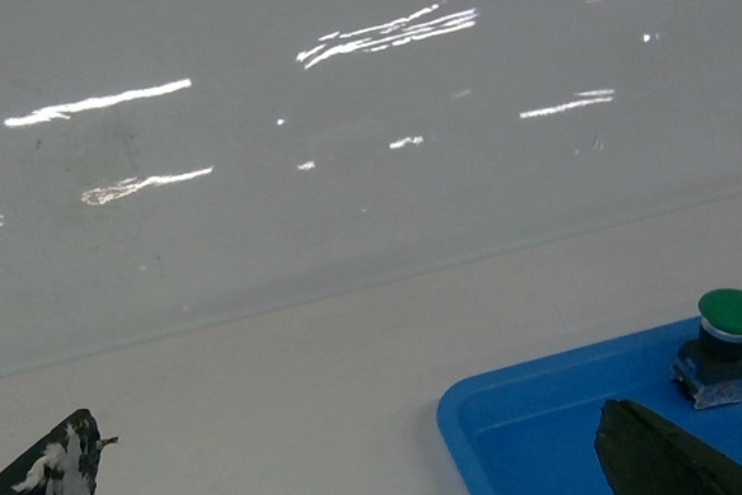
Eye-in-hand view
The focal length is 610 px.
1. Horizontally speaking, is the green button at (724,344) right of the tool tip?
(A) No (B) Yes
(B)
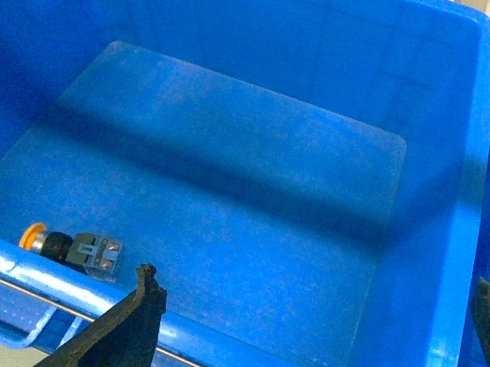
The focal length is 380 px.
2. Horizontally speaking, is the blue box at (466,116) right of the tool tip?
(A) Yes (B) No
(A)
